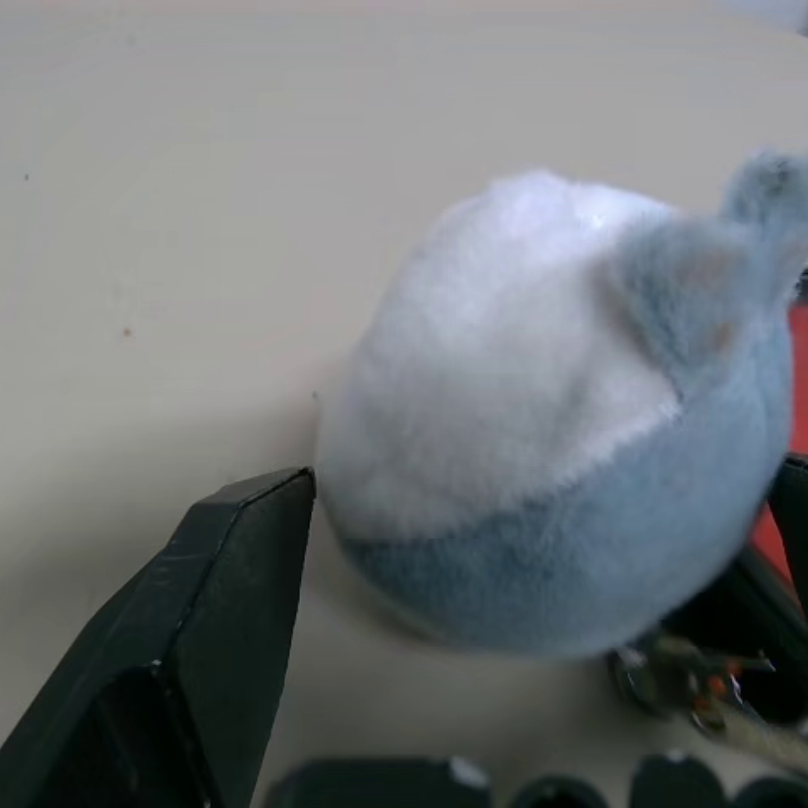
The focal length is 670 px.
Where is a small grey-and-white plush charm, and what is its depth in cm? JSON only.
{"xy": [564, 463], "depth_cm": 7.0}
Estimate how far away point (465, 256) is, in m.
0.09
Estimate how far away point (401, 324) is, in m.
0.09
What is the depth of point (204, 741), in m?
0.06
